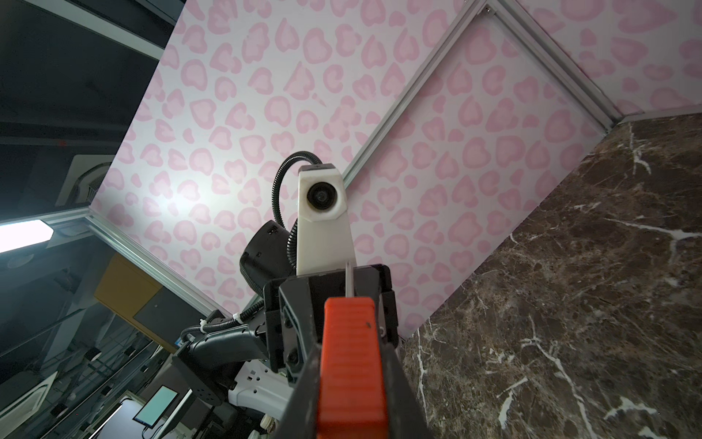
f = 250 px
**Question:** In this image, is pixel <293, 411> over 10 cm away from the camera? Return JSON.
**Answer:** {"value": false}

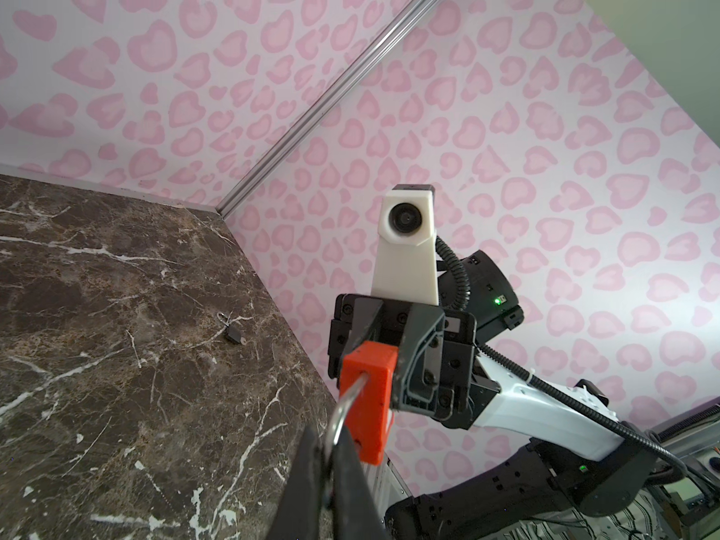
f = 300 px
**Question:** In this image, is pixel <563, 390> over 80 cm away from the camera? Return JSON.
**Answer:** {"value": false}

